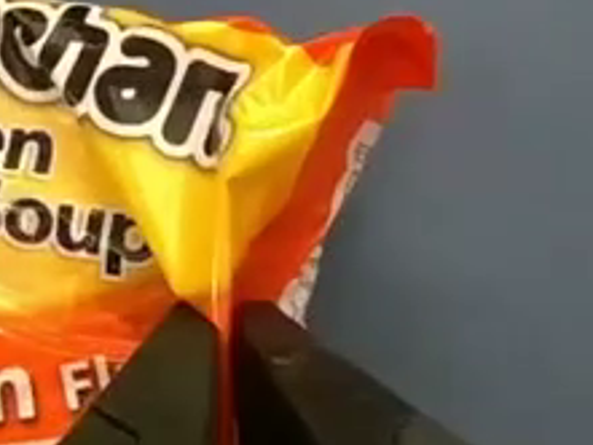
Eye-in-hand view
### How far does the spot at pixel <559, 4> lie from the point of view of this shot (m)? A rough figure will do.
Depth: 0.14 m.

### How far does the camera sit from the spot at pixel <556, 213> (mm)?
135 mm from the camera.

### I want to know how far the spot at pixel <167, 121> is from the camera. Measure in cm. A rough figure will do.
I'd estimate 11 cm.

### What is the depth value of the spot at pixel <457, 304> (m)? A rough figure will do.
It's roughly 0.14 m from the lens.

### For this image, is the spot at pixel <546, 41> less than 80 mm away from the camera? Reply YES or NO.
NO

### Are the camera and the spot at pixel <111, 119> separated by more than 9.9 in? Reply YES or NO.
NO

